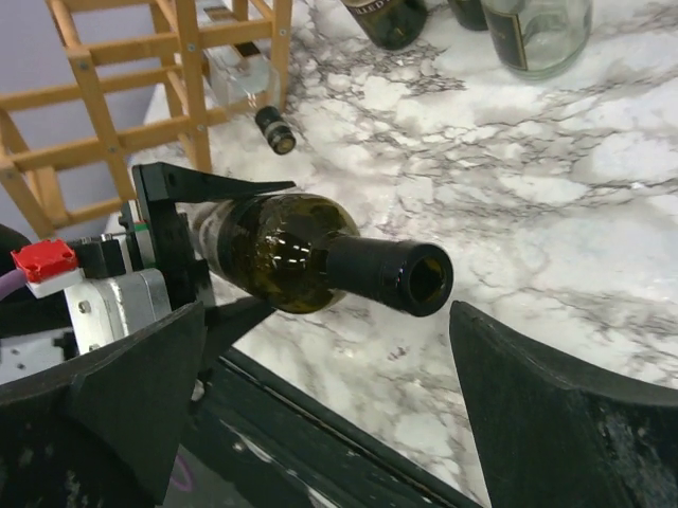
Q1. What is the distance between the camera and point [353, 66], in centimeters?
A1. 51.8

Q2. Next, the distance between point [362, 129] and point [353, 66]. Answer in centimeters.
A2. 9.0

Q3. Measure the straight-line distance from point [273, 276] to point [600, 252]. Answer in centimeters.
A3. 28.8

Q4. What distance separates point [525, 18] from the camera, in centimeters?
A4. 31.6

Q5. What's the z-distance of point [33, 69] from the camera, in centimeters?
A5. 61.2

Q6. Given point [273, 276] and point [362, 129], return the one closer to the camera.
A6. point [273, 276]

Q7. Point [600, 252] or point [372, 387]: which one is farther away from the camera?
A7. point [372, 387]

